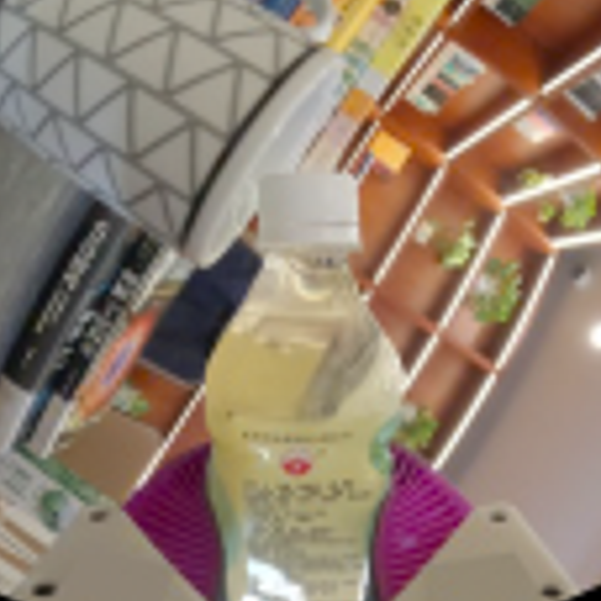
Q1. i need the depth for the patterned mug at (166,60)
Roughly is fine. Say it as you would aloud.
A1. nine centimetres

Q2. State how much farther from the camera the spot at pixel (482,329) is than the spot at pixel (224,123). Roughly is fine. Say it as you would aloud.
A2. two hundred forty-one centimetres

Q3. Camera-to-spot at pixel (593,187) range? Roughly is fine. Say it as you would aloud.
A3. two hundred eight centimetres

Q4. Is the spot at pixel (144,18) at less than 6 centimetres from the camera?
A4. no

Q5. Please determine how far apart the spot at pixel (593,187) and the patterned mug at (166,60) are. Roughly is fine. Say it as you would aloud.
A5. two hundred sixty-two centimetres

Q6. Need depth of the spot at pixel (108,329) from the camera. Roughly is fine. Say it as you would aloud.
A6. thirty centimetres

